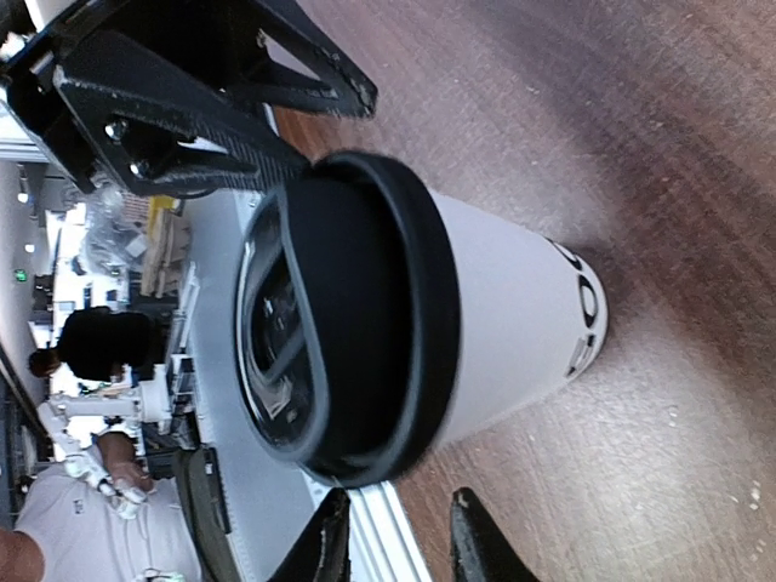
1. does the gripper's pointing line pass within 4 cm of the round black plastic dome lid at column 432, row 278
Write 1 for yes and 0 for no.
0
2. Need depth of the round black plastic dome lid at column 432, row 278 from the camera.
From the lens, the round black plastic dome lid at column 432, row 278 is about 7.2 cm away.
